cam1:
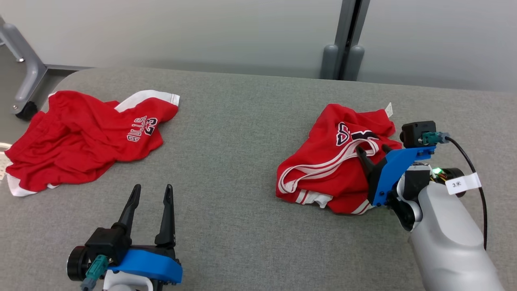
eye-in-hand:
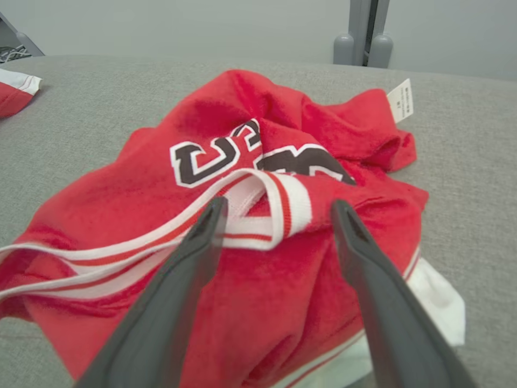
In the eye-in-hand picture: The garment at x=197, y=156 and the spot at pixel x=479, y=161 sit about 19.1 cm from each other.
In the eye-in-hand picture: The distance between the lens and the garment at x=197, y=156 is 12.6 cm.
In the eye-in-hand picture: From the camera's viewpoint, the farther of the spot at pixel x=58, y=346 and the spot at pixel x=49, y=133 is the spot at pixel x=49, y=133.
